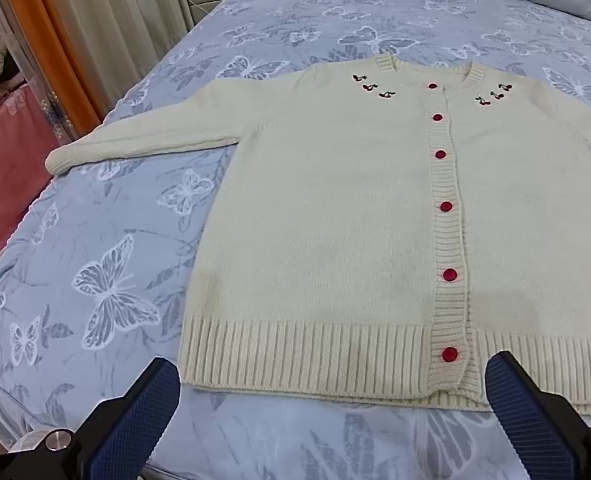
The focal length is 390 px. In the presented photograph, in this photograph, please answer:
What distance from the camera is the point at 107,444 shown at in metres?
0.070

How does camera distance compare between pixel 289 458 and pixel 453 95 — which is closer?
pixel 289 458

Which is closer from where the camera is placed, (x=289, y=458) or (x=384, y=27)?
(x=289, y=458)

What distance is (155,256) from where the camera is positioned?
405 millimetres

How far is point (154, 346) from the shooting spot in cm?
33.7

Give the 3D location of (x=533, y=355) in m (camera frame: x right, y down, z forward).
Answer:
(0.193, 0.095, 0.262)

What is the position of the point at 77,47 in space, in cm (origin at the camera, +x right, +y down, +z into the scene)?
(-83.5, -71.5, 114.2)

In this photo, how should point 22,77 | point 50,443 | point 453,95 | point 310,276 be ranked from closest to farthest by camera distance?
point 50,443 → point 310,276 → point 453,95 → point 22,77

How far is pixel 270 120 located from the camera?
511 mm

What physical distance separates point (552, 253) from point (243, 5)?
40.43 inches

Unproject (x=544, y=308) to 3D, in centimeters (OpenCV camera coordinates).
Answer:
(21.8, 6.1, 28.4)

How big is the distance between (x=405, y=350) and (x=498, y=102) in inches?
16.49

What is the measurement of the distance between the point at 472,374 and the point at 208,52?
2.533 ft

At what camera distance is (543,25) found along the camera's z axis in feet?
2.317

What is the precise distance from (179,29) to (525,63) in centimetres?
174.6

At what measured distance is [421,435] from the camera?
0.253m

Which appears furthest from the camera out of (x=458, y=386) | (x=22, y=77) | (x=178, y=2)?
(x=178, y=2)

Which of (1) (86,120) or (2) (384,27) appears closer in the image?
(2) (384,27)

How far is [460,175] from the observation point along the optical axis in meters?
0.395

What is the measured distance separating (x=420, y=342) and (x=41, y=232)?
0.519 metres

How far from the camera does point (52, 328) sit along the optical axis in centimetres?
36.8

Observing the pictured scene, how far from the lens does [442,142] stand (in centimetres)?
43.6

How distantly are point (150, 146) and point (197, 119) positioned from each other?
0.080 m
